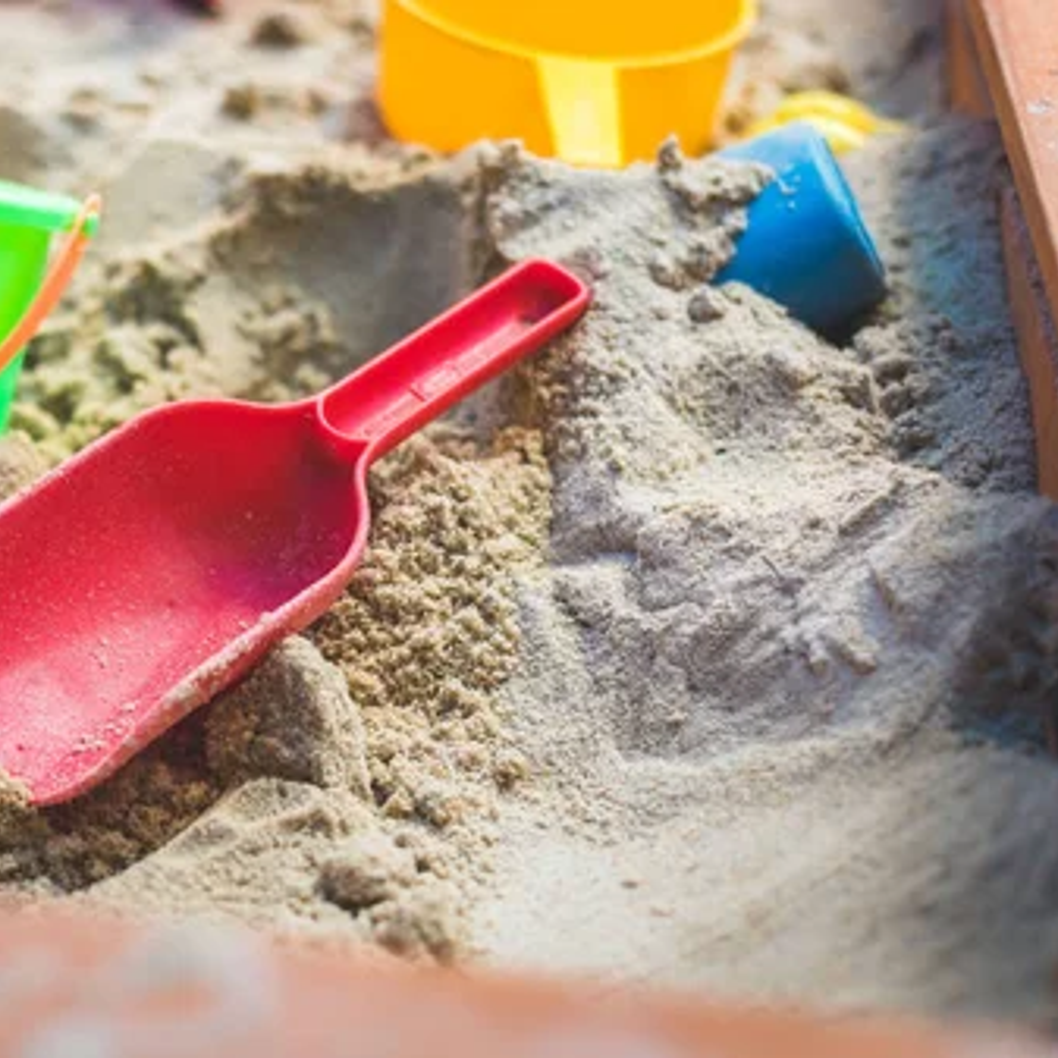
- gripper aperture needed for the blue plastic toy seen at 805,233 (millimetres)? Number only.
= 52
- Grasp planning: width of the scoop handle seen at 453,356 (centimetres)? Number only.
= 2.6
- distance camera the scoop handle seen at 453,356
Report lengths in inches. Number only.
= 36.0
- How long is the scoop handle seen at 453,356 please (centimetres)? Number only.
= 9.5
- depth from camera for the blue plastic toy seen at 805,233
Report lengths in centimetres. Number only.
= 92.4
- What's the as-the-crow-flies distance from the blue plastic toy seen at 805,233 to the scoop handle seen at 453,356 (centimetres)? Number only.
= 12.6
